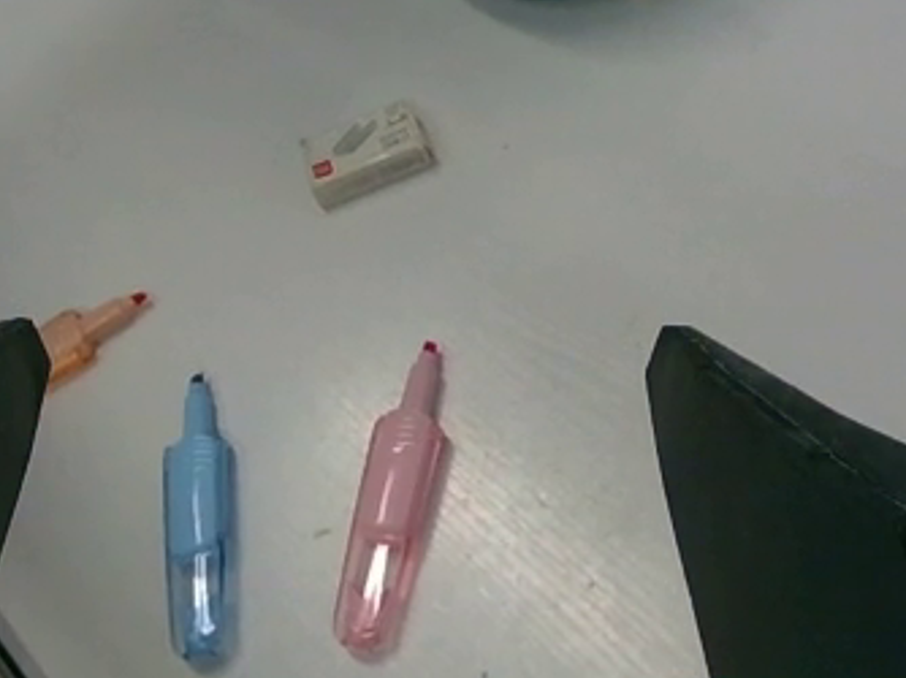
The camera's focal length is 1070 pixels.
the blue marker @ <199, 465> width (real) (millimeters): 26
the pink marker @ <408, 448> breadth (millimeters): 27
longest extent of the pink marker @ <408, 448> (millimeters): 115
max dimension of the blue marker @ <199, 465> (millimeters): 113
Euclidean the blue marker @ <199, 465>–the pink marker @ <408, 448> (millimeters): 84
